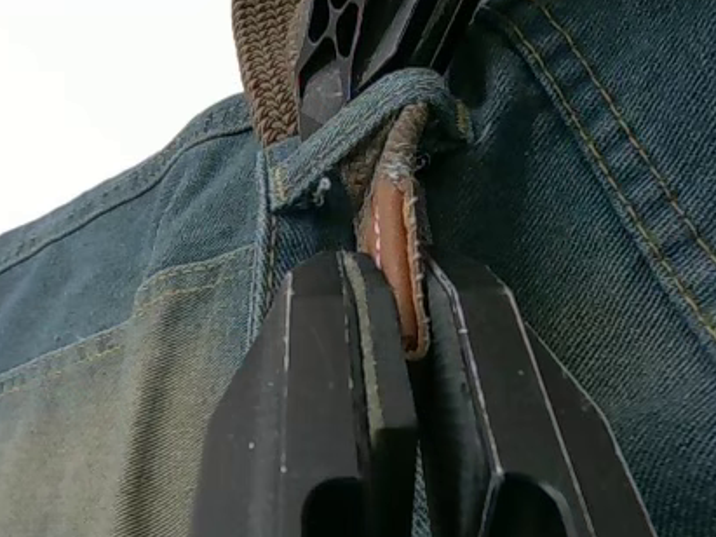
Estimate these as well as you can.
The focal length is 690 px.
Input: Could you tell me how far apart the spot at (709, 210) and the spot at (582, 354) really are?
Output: roughly 31 mm
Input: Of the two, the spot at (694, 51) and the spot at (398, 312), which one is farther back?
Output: The spot at (694, 51) is farther.
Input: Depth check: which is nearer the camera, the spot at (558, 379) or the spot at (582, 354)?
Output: The spot at (558, 379) is nearer the lens.
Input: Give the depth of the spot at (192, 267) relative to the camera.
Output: Approximately 198 mm.
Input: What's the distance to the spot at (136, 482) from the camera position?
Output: About 170 mm from the camera.
